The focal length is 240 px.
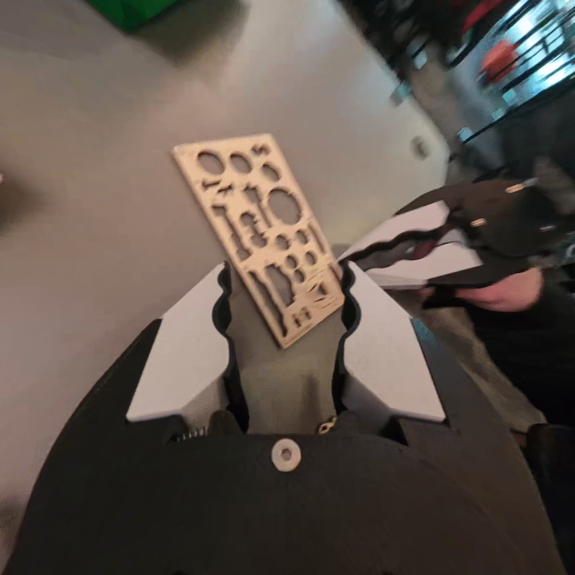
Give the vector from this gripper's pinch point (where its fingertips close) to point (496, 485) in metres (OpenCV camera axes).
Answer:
(0.041, 0.055, -0.104)

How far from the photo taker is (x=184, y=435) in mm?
64

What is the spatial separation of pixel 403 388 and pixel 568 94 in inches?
104.08

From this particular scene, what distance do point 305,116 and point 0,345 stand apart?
0.290m

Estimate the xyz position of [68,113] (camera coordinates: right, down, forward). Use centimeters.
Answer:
(-13.1, -10.4, 14.5)

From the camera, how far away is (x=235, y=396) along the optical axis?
0.525 ft

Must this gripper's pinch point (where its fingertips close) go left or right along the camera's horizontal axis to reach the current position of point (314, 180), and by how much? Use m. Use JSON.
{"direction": "right", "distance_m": 0.027}

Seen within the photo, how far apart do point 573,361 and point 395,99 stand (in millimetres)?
395

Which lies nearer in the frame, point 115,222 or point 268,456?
point 268,456

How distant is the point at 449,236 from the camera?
0.697ft

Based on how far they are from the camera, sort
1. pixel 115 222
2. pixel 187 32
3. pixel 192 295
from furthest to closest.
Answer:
pixel 187 32, pixel 115 222, pixel 192 295

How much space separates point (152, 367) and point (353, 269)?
94mm

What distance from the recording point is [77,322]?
0.128 m

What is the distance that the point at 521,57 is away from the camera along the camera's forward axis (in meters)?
3.231

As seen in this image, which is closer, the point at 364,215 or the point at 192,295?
the point at 192,295

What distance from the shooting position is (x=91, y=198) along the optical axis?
0.466 ft

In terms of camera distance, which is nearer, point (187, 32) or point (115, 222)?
point (115, 222)

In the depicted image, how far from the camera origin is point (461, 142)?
2.341 m

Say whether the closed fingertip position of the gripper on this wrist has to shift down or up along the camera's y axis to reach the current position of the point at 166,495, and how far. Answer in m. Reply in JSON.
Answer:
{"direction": "down", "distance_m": 0.053}

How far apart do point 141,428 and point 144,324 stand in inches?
3.93

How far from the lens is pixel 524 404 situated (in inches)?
70.64

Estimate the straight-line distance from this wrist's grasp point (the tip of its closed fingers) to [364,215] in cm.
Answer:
15.7

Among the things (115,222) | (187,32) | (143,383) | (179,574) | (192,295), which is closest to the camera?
(179,574)

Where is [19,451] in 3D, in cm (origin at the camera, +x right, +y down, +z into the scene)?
(-12.1, 7.4, 10.9)

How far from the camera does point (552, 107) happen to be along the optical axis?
5.299 feet

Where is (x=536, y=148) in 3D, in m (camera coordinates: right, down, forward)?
(1.642, -0.918, 1.588)

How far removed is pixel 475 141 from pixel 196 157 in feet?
10.761
